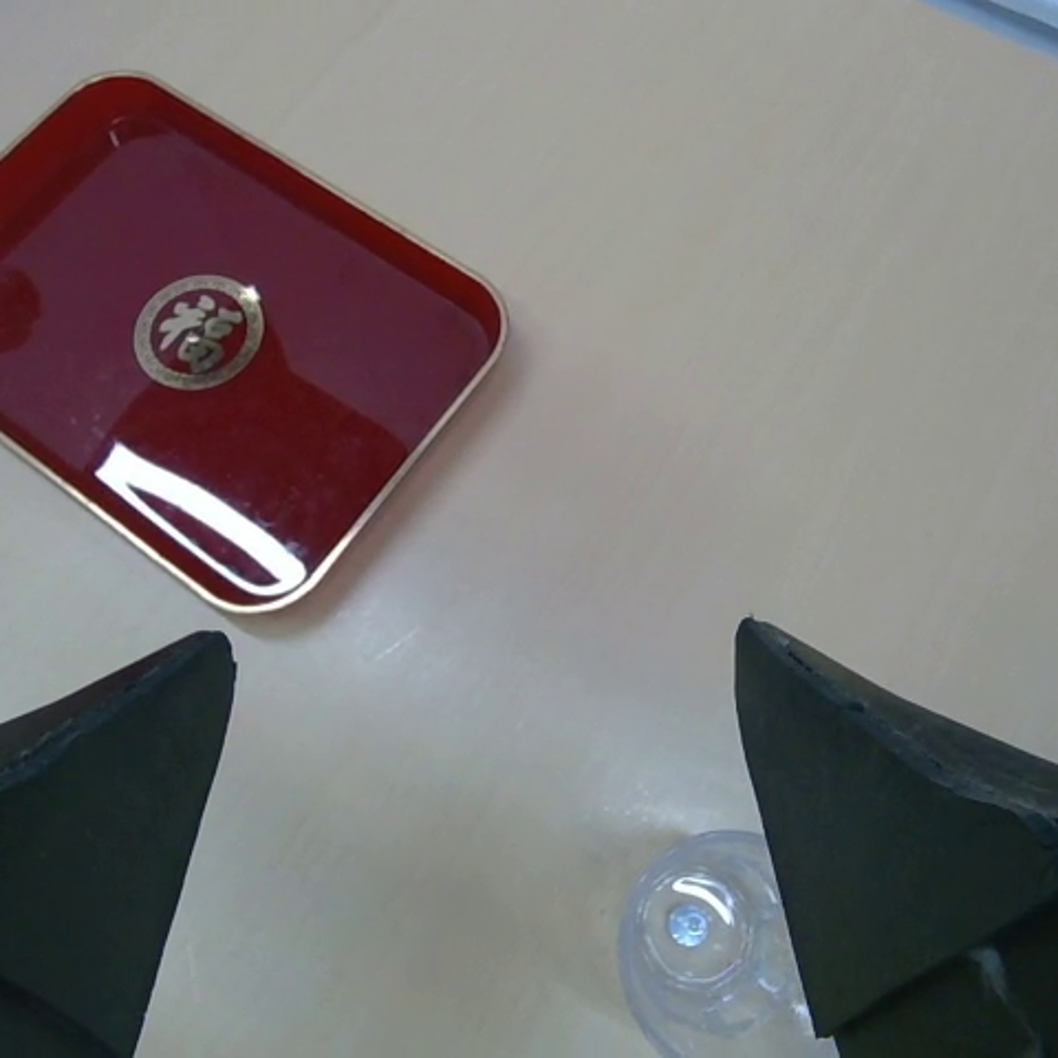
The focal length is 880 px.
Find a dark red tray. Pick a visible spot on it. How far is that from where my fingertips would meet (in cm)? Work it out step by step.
Where the fingertips would meet: at (480, 648), depth ≈ 14.9 cm
Dark red tray: at (355, 422), depth ≈ 35.5 cm
Forward = object depth - fingertip depth = 35.5 - 14.9 = 20.6 cm
Right of the fingertips ≈ -5.8 cm
Down from the fingertips ≈ -6.5 cm
Straight-line distance = √(forward² + right² + down²) = √(20.6² + (-5.8)² + (-6.5)²) = 22.4 cm
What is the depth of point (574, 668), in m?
0.324
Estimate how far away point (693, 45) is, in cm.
42.0
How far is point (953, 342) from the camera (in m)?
0.367
